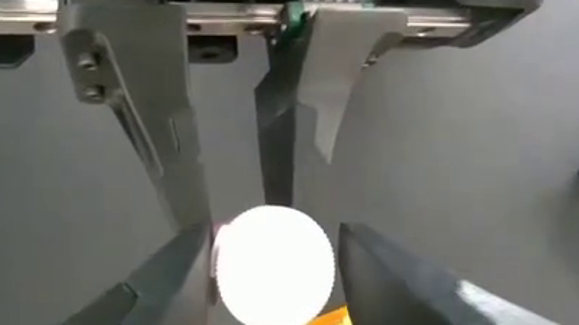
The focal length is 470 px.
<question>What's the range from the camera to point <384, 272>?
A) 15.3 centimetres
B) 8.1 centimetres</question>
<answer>B</answer>
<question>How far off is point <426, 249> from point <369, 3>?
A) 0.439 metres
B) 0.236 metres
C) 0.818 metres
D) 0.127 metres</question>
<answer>B</answer>
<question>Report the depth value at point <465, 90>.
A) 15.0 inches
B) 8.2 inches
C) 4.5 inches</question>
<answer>A</answer>
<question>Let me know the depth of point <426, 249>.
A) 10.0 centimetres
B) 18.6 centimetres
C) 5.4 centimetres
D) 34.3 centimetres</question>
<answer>D</answer>
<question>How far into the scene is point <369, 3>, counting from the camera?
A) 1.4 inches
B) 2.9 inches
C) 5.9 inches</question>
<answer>C</answer>
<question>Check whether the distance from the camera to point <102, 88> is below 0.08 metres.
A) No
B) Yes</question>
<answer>A</answer>
